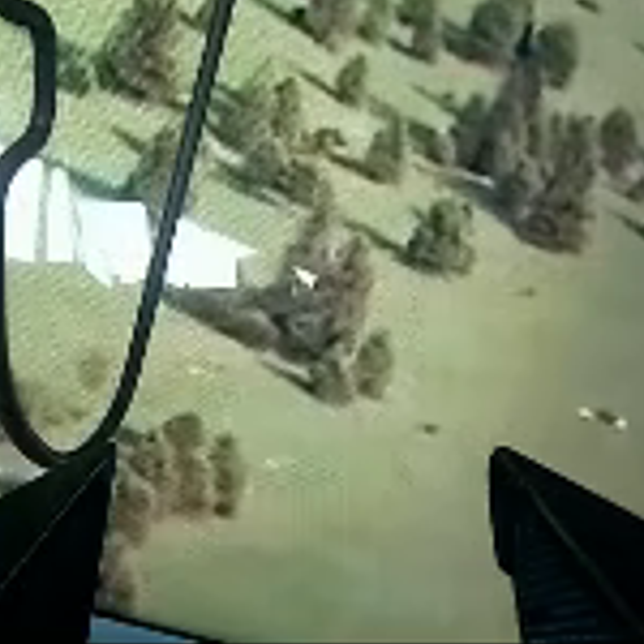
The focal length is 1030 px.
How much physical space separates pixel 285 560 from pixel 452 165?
11.4 centimetres

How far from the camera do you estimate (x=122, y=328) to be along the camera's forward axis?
0.855ft

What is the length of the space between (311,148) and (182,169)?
3.3 cm

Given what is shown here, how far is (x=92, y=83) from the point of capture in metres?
0.25

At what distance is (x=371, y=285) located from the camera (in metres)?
0.27

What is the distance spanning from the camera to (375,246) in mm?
269

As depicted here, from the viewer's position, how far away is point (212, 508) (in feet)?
0.89

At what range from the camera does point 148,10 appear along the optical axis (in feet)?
0.82

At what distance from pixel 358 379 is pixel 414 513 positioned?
0.134 feet

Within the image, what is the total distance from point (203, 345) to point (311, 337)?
28mm

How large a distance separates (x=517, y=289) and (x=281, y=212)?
67 millimetres

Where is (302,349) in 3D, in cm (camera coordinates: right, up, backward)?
(-0.5, -0.7, -27.0)

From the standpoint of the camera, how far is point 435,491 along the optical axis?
283 mm

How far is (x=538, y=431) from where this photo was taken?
28.6 centimetres

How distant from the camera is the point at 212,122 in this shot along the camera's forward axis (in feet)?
0.84

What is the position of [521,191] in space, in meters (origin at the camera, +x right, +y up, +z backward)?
(0.053, 0.035, -0.273)

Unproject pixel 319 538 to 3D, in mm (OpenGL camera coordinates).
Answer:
(-1, -59, -279)
